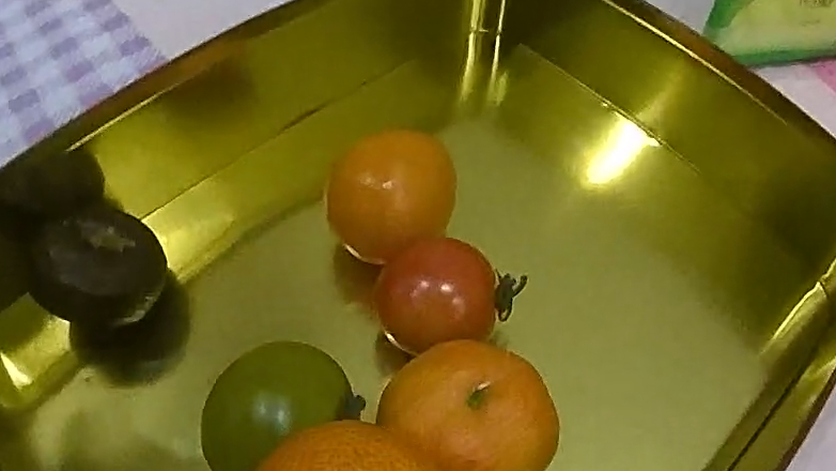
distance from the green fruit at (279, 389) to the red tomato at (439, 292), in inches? Approximately 1.8 in.
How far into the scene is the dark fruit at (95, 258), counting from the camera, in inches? I'd say 6.5 in.
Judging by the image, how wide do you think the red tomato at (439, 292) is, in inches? It's about 1.2 in across.
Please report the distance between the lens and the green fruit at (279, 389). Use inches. I'd estimate 5.5 in.
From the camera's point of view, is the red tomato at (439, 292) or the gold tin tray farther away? The gold tin tray lies farther out.
